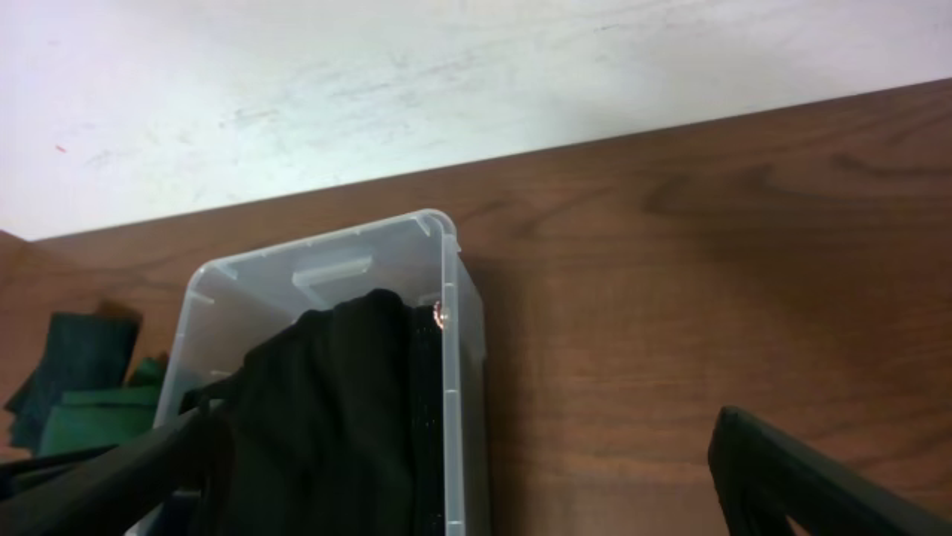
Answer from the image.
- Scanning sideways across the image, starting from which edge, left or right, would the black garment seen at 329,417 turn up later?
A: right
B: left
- A
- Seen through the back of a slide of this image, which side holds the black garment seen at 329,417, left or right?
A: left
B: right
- B
